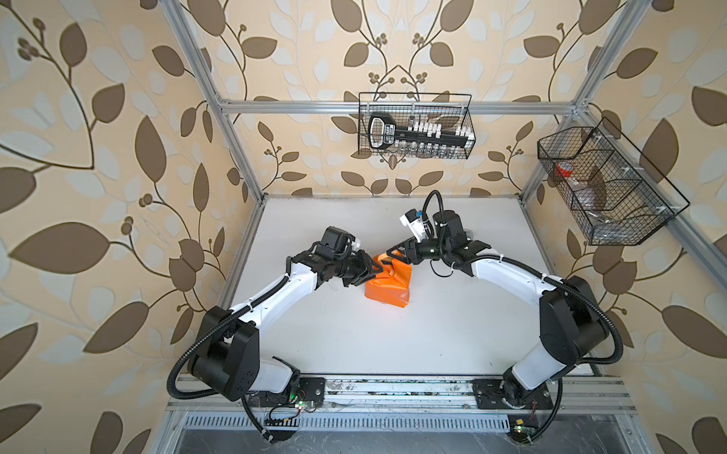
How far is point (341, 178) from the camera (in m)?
1.194
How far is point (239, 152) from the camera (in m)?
1.064
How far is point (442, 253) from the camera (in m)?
0.701
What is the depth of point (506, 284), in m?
0.557
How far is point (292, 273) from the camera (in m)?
0.567
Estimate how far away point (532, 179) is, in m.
1.168
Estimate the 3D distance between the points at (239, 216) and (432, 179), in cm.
79.2
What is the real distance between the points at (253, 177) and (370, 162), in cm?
50.2
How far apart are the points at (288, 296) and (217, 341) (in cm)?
13.3
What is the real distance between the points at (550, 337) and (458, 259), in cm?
23.4
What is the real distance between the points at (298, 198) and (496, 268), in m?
0.904
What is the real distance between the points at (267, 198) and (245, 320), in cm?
88.8
